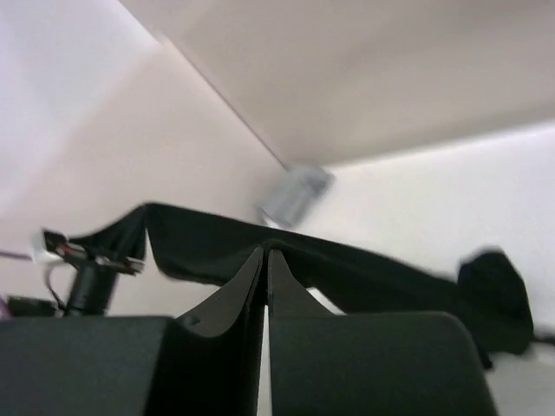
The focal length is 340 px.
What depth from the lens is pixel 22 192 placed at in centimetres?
69.8

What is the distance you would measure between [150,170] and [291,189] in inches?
14.88

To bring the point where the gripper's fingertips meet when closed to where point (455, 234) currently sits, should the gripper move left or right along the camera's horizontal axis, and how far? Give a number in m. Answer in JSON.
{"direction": "right", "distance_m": 0.318}

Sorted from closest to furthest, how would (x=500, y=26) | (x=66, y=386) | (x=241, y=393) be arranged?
(x=66, y=386) → (x=241, y=393) → (x=500, y=26)

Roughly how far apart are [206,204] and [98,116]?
0.356 m

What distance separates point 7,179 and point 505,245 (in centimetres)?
92.9

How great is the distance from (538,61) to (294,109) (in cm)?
53.6

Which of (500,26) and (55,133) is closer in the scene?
(500,26)

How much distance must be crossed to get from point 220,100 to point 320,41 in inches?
16.40

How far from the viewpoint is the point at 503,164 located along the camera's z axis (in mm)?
624

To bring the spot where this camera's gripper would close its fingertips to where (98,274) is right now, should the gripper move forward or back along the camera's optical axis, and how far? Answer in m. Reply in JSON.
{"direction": "forward", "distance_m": 0.306}

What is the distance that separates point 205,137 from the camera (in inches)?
39.46

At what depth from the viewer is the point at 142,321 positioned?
0.034 metres

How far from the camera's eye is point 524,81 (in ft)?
2.057

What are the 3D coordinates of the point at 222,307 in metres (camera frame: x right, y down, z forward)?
(-0.014, 0.024, 0.084)

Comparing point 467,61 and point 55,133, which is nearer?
point 467,61

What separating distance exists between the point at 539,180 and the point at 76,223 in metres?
0.918

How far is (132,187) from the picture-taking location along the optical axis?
0.847m

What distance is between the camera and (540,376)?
1.373 ft

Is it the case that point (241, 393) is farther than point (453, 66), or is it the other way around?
point (453, 66)

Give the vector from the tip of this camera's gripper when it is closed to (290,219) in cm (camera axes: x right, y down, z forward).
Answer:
(3.5, 0.4, 79.2)

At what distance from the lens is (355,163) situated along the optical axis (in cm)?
90.5

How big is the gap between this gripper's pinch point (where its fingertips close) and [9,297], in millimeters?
418

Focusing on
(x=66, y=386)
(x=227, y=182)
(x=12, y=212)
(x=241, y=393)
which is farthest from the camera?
(x=227, y=182)

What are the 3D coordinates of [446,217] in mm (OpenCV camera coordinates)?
(313, 11, 636)

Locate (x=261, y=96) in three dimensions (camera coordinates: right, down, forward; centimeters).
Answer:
(-4.8, -31.5, 93.7)

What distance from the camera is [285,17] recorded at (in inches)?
27.69
